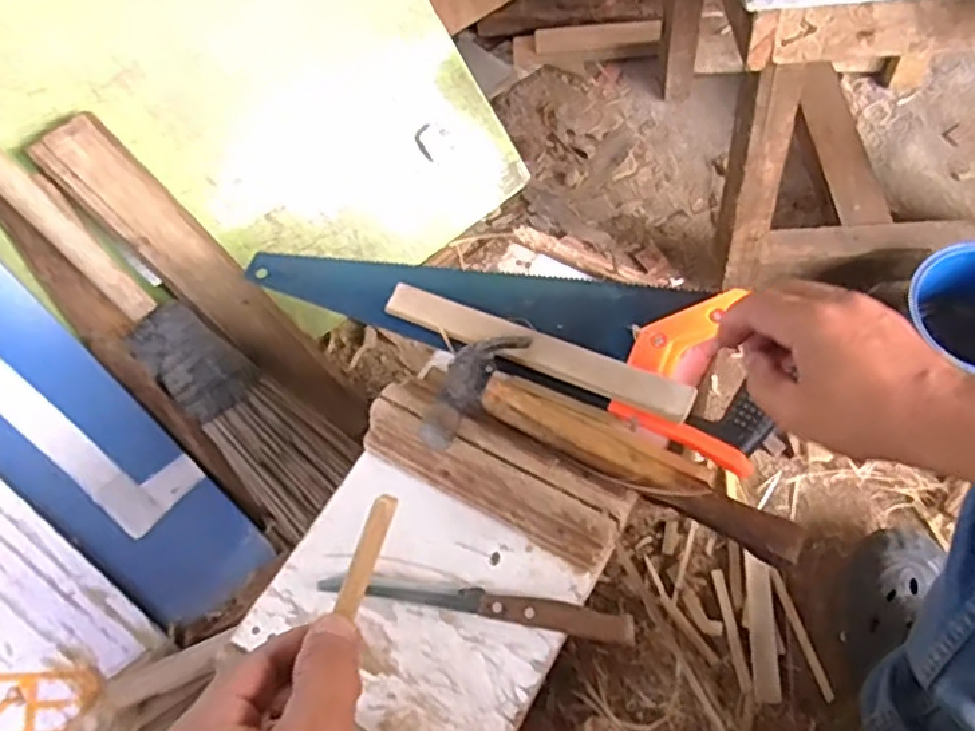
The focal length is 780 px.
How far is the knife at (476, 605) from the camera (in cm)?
47.0
